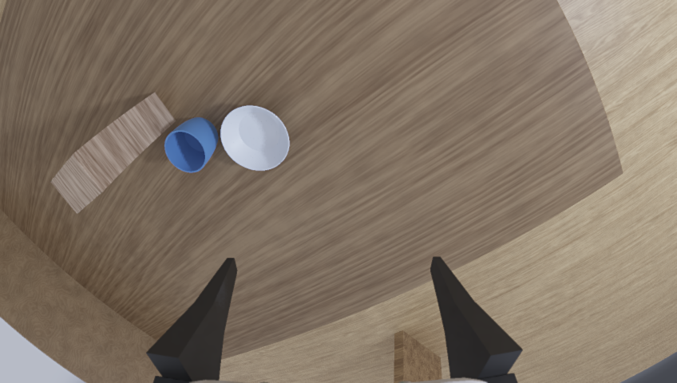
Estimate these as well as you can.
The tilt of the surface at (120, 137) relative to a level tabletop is 90°.
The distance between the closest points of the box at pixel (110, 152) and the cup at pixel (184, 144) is 1.2 cm.
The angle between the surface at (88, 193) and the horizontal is 0°.
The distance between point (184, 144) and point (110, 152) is 14.0 cm.
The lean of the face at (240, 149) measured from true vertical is 42°.
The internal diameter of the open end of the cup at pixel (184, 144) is 6.2 cm.
